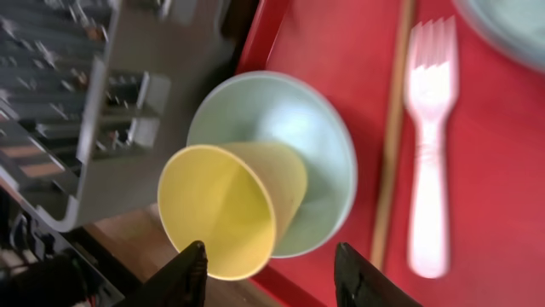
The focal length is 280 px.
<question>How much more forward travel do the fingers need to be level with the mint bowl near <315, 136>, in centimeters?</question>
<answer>About 11.5 cm along the axis.</answer>
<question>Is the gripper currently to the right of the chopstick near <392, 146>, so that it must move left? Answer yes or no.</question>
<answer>No.</answer>
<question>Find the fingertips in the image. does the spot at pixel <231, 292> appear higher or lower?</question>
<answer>In the image, the spot at pixel <231, 292> appears lower than the fingertips.</answer>
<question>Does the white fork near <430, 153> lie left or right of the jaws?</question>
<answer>Right.</answer>
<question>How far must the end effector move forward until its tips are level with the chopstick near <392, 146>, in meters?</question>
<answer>Looks like 0.094 m.</answer>
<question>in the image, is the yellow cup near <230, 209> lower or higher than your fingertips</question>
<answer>In the image, the yellow cup near <230, 209> appears higher than the fingertips.</answer>
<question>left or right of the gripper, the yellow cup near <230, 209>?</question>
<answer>Easy: left.</answer>
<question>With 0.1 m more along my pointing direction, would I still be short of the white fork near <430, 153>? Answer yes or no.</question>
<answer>No.</answer>
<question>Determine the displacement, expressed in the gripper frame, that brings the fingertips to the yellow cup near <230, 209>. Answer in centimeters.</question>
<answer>The gripper should go 2.8 cm left, 4.5 cm down and 8.8 cm forward.</answer>
